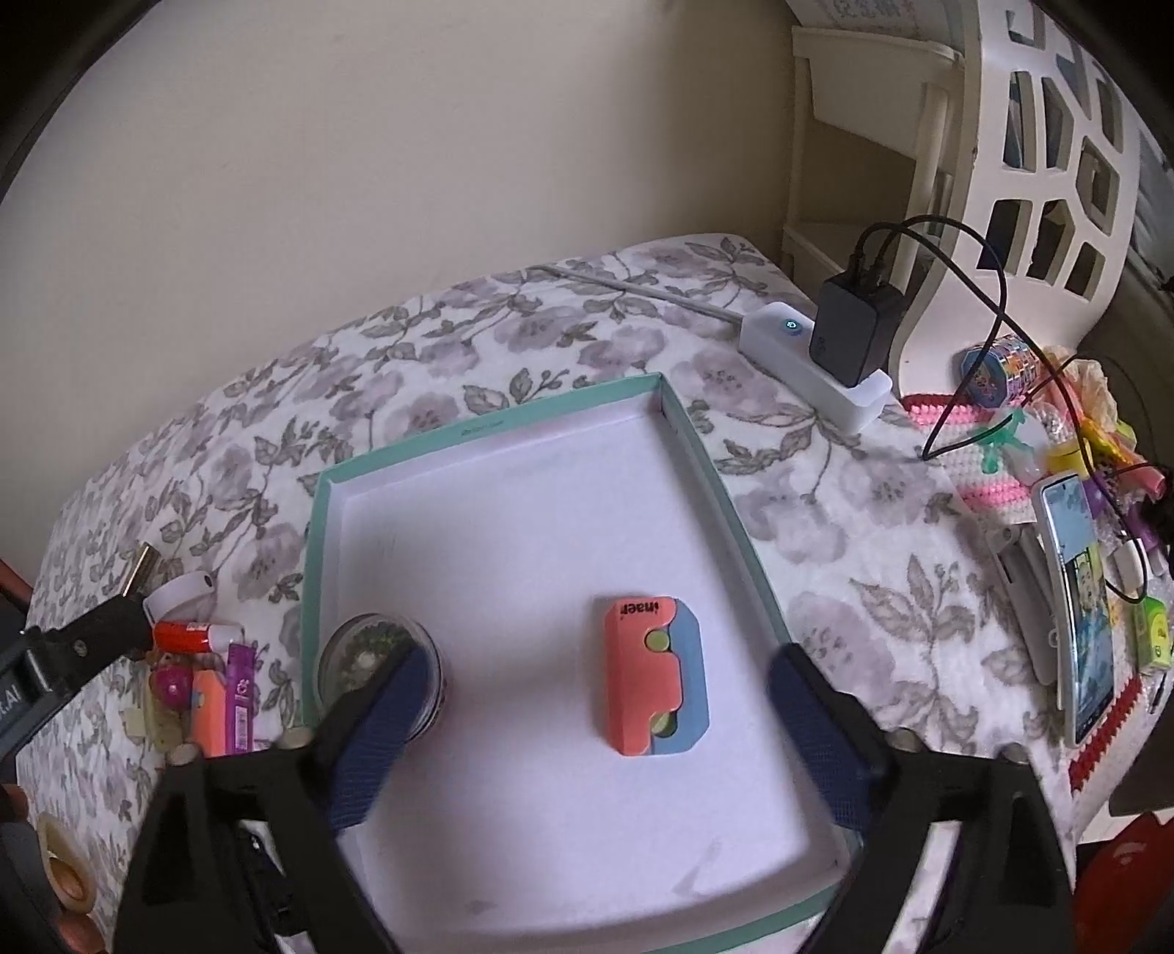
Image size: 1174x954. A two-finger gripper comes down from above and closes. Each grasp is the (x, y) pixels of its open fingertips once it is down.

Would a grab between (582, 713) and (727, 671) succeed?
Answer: Yes

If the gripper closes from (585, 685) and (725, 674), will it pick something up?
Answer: Yes

